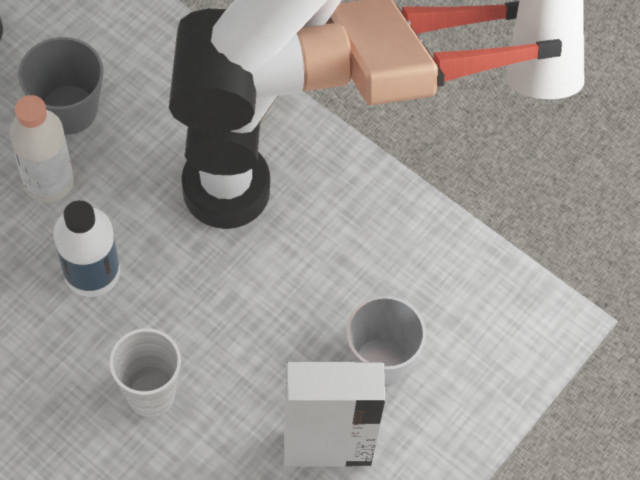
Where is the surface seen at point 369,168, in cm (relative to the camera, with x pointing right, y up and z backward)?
(5.4, 7.8, -169.3)

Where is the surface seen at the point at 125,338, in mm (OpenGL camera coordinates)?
(-188, -95, -1495)

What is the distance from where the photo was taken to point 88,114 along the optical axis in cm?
166.9

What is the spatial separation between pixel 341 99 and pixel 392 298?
1.27m

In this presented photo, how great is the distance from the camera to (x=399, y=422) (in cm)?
156.5

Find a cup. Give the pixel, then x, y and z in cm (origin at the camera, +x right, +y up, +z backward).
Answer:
(146, 370), at (-17.5, -13.2, -156.5)

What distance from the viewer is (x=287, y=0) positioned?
4.097 feet

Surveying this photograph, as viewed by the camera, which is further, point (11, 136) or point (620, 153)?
point (620, 153)

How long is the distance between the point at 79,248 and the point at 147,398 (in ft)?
0.54

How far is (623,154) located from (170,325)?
4.449 ft

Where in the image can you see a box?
(332, 413)

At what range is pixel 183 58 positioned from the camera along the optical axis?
1.28 m

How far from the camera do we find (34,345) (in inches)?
62.50

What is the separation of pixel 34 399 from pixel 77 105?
0.31 m

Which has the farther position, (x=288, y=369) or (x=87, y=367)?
(x=87, y=367)

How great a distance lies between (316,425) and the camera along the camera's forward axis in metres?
1.43

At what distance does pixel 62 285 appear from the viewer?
1.62 meters

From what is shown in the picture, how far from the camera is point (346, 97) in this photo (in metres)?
2.77

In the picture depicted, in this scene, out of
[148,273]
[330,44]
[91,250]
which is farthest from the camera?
[148,273]
